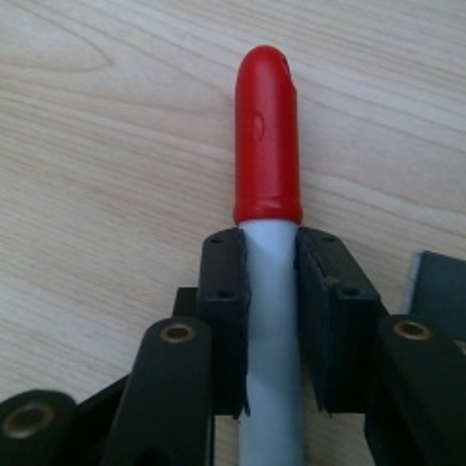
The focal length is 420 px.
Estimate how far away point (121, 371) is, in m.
0.110
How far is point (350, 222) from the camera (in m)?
0.115
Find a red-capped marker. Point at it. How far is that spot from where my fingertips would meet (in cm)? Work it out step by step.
Where the fingertips would meet: at (265, 265), depth ≈ 11.2 cm
Red-capped marker: at (268, 195), depth ≈ 8.9 cm
Ahead = object depth − fingertip depth = 8.9 − 11.2 = -2.3 cm
Right of the fingertips ≈ -0.1 cm
Down from the fingertips ≈ -1.7 cm
Straight-line distance = √(ahead² + right² + down²) = √((-2.3)² + (-0.1)² + (-1.7)²) = 2.9 cm
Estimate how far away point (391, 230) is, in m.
0.114
